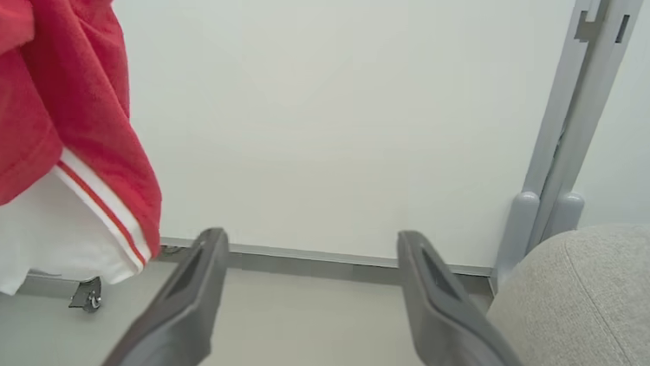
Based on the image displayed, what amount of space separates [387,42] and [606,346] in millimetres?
450

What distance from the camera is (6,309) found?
0.741 metres

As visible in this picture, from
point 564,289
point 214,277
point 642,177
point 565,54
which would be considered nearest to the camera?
point 214,277

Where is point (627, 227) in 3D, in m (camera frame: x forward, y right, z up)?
(0.426, 0.294, -0.044)

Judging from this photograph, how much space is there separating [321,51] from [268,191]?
0.253 m

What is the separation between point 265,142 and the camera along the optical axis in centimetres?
70.0

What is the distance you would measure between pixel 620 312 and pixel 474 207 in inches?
15.26

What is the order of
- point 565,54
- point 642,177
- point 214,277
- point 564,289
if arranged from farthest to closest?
point 642,177 > point 565,54 > point 564,289 > point 214,277

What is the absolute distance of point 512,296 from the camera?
44.5 centimetres

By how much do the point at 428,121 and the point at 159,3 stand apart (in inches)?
17.12

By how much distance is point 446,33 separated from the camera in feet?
1.969

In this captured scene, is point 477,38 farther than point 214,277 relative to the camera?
Yes

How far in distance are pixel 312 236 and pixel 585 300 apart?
1.581ft

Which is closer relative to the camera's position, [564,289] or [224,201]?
[564,289]

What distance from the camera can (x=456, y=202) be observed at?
0.713m

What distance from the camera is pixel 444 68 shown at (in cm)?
62.2

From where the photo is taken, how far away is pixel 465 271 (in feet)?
2.532

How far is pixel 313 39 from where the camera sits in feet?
2.035

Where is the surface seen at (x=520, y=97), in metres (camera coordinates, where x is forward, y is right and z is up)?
(0.629, 0.277, 0.121)

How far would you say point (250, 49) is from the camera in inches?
24.97

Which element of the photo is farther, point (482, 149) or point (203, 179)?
point (203, 179)

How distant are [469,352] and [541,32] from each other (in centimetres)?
62.0

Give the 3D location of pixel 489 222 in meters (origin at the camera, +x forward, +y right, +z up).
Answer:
(0.723, 0.272, -0.067)
